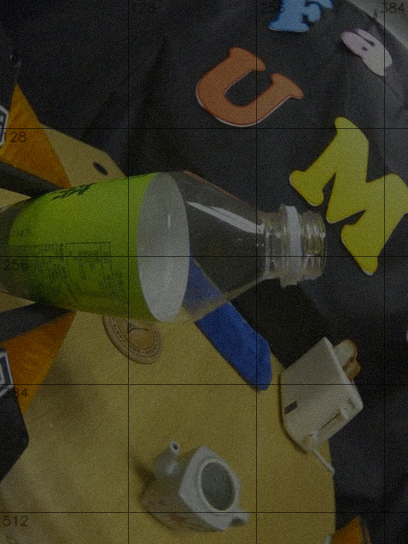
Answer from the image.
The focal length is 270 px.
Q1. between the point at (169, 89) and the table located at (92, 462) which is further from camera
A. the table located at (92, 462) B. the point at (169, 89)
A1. B.

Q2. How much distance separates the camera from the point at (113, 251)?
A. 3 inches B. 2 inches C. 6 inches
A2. A.

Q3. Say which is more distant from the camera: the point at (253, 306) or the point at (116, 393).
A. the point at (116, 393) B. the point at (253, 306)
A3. B.

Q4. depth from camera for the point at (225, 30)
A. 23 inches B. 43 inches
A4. A.

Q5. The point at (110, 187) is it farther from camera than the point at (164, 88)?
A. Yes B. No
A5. B.

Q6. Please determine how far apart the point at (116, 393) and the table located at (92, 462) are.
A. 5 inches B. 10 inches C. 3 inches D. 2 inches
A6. C.

